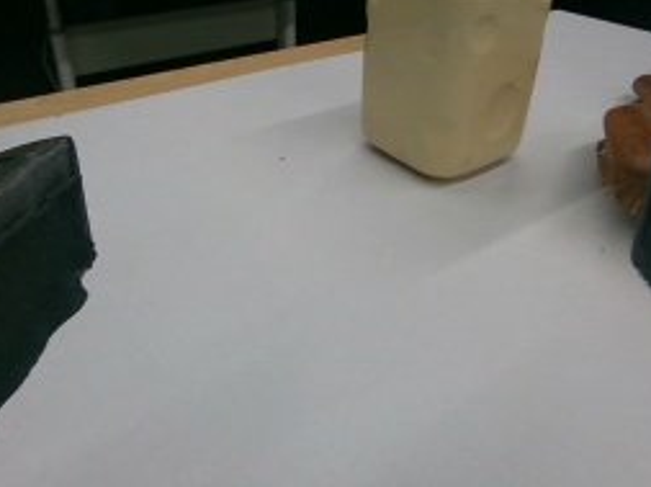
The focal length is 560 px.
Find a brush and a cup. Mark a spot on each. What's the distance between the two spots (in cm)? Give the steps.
Brush: at (644, 124), depth ≈ 30.1 cm
Cup: at (454, 65), depth ≈ 28.6 cm
Offset across the image ≈ 11.1 cm
Depth offset = 30.1 − 28.6 = 1.5 cm
Total distance = √(offset across the image² + depth offset²) = √(11.1² + 1.5²) = 11.2 cm
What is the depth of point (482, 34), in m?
0.278
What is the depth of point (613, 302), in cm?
24.4
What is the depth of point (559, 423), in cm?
19.0
